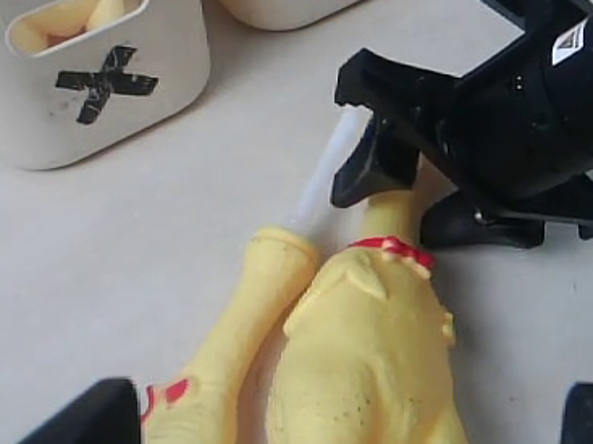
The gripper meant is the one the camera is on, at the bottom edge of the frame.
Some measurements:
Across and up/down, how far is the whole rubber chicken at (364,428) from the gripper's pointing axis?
right by 0.2 inches / down by 4.6 inches

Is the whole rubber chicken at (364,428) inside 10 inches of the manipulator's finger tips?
yes

